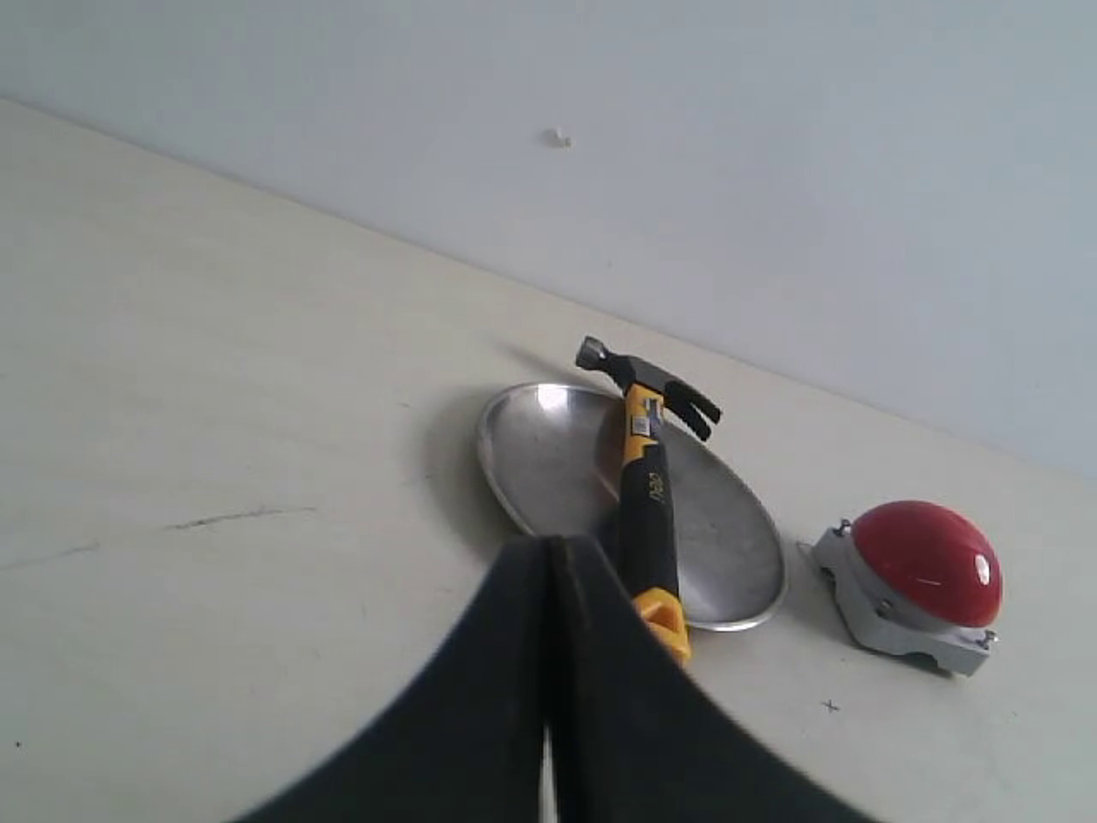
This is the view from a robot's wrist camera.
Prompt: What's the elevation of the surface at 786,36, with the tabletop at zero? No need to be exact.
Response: 255 mm.

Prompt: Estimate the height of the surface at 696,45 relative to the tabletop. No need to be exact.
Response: 224 mm.

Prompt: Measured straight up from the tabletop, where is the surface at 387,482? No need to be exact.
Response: 0 mm.

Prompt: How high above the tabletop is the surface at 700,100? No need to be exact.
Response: 190 mm.

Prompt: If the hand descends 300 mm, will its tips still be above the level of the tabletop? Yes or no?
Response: No.

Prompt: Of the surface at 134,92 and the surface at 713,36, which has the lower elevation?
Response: The surface at 134,92.

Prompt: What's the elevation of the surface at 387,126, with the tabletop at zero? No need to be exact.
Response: 82 mm.

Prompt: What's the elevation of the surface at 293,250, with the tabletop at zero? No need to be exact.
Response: 0 mm.

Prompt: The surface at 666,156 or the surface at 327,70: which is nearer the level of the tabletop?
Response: The surface at 327,70.

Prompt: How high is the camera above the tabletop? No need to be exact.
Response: 270 mm.

